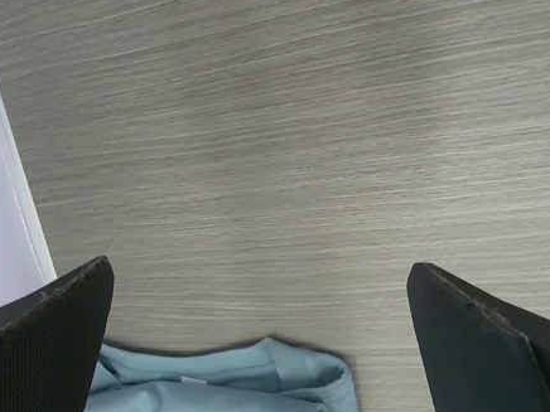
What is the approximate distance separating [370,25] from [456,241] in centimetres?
14.2

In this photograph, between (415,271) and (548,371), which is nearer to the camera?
(548,371)

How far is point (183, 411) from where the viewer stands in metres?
0.37

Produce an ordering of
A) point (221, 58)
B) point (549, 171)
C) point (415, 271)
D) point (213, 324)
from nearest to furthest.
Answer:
point (415, 271)
point (549, 171)
point (221, 58)
point (213, 324)

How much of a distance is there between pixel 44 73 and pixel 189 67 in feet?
0.38

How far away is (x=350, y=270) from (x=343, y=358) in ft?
0.23

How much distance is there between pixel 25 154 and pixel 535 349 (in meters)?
0.39

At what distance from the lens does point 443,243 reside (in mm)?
314

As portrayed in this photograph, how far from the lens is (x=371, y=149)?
0.31m

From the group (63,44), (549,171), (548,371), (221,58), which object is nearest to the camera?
(548,371)

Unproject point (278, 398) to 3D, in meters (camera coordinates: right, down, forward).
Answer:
(0.002, 0.139, 0.355)

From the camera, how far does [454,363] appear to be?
11.5 centimetres

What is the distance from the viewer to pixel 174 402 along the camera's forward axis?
1.247 feet

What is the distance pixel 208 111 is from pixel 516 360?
10.83 inches

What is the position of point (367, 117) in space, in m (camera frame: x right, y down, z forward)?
(0.057, -0.054, 0.304)

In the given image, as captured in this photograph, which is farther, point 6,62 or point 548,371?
point 6,62

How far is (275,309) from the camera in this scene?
0.36 metres

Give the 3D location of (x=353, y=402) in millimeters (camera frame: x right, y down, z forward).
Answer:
(57, 142, 355)

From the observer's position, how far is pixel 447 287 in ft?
0.40

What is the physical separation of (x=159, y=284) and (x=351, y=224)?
0.16 meters

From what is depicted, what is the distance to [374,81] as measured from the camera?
11.67 inches

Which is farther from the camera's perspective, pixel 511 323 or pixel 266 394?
pixel 266 394

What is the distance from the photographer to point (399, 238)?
321mm
